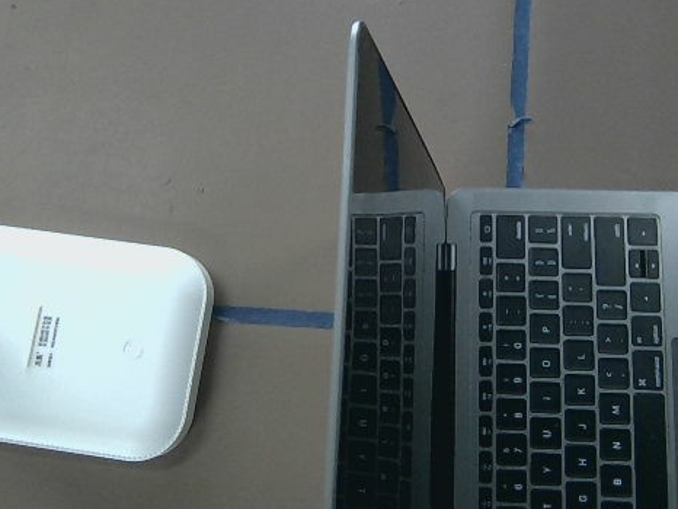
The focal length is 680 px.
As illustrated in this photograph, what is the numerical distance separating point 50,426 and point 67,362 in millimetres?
37

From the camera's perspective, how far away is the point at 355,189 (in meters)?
0.179

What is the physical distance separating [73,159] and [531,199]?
11.06 inches

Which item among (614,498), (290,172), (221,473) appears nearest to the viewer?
(614,498)

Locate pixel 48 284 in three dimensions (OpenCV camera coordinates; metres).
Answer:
(-0.168, 0.017, 0.404)

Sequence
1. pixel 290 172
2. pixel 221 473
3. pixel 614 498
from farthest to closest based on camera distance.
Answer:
pixel 290 172, pixel 221 473, pixel 614 498

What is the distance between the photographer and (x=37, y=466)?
39.9 cm

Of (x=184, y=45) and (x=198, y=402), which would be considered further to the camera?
(x=184, y=45)

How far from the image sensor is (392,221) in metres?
0.227

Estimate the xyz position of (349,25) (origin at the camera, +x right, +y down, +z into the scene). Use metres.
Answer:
(0.007, -0.144, 0.426)

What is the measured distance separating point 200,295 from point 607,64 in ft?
0.920

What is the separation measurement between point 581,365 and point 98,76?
0.343m

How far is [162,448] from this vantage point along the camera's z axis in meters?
0.383

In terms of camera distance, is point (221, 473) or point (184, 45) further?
point (184, 45)

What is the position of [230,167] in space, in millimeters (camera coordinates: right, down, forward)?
(-66, -53, 418)

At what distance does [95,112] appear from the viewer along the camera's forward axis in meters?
0.434

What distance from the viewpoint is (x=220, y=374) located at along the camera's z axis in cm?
39.7

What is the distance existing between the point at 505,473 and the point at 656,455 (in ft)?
0.271

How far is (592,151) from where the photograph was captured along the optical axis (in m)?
0.395

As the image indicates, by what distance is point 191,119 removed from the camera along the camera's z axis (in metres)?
0.426

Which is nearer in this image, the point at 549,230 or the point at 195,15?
the point at 549,230

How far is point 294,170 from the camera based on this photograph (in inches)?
16.29

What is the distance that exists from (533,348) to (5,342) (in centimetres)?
30.1
